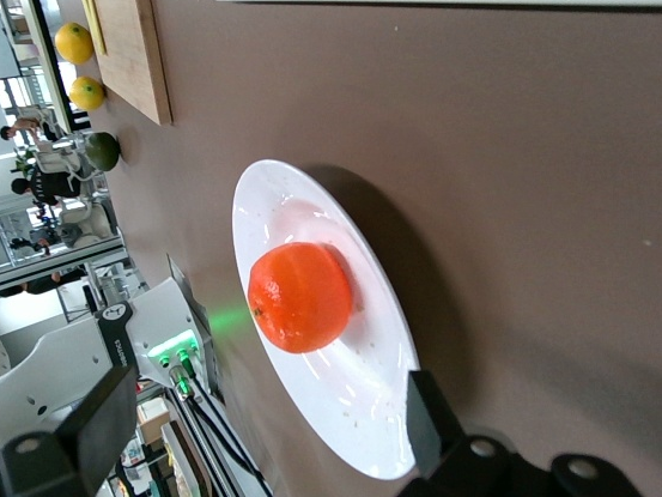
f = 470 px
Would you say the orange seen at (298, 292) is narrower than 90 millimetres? Yes
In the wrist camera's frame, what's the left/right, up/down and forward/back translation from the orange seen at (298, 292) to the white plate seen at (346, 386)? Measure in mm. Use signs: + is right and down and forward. (34, 78, 54)
